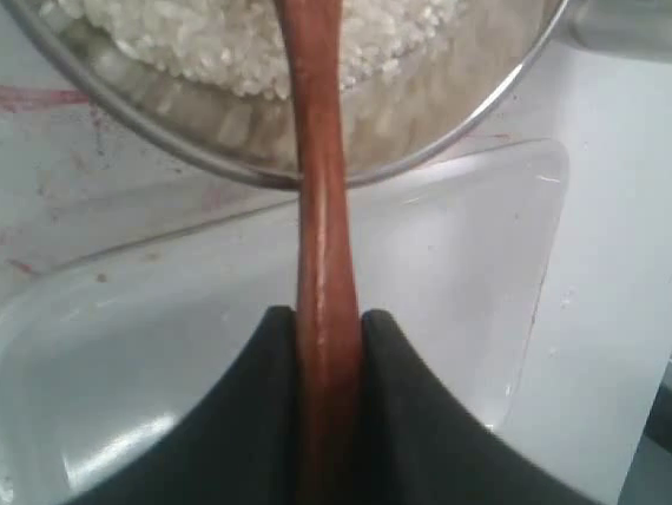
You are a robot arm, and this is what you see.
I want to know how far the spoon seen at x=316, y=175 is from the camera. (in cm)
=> 10.5 centimeters.
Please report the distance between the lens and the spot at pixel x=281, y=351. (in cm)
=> 10.6 centimeters.
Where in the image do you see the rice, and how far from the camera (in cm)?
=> x=193, y=23, 10.9 centimeters
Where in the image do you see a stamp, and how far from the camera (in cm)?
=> Stamp not found.
